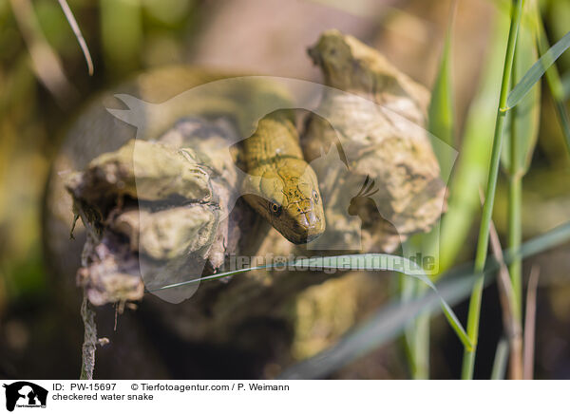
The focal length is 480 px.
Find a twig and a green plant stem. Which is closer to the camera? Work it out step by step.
Twig: at (530, 323), depth ~ 18.0 cm
Green plant stem: at (516, 205), depth ~ 15.6 cm
Depths: 15.6 < 18.0
Answer: green plant stem
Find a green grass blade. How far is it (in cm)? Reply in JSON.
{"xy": [472, 154], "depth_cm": 16.6}
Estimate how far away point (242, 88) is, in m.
0.161
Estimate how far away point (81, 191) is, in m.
0.099
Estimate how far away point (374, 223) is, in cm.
14.4
